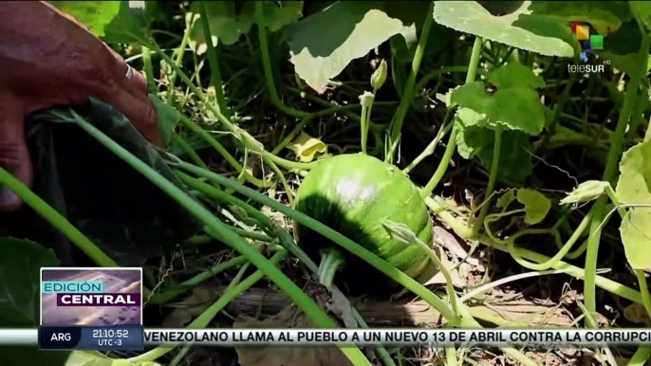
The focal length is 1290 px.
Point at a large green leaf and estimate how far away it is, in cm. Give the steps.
Position in the image: (507, 99)
Endpoints: (455, 89), (544, 107)
Span in pixels = √((544 − 455)² + (107 − 89)²) = 91 px
Physical span ≈ 8.2 cm
Distance from the camera = focal length × physical span / span in pixels = 1290 × 8.2 / 91 = 116.2 cm
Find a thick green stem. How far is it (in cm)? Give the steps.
Position in the image: (455, 128)
Endpoints: (426, 196), (479, 37)
Span in pixels = √((479 − 426)² + (196 − 37)²) = 168 px
Physical span ≈ 16.2 cm
Distance from the camera = focal length × physical span / span in pixels = 1290 × 16.2 / 168 = 124.4 cm
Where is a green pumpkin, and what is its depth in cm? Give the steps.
Position in the image: (363, 218)
Endpoints: (319, 162), (412, 277)
Span in pixels = √((412 − 319)² + (277 − 162)²) = 148 px
Physical span ≈ 13.2 cm
Distance from the camera = focal length × physical span / span in pixels = 1290 × 13.2 / 148 = 115.1 cm
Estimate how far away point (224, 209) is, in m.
1.203
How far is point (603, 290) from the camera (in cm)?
119.8
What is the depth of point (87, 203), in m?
1.124
